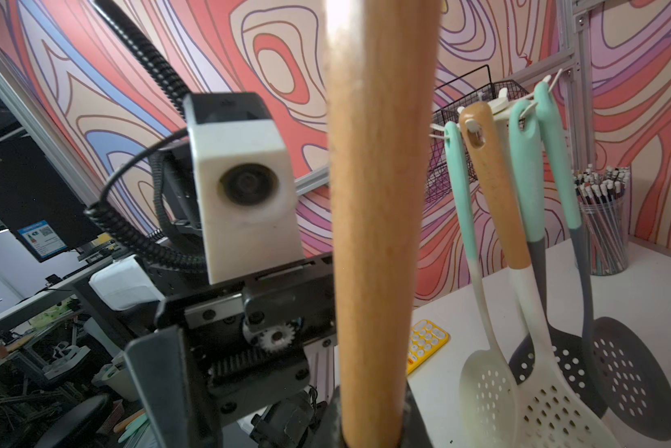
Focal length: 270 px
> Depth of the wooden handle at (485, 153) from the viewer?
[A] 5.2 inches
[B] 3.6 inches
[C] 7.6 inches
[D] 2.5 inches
C
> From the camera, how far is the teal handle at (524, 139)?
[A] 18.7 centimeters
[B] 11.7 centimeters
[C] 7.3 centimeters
A
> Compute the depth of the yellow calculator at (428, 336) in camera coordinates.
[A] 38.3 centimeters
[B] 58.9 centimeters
B
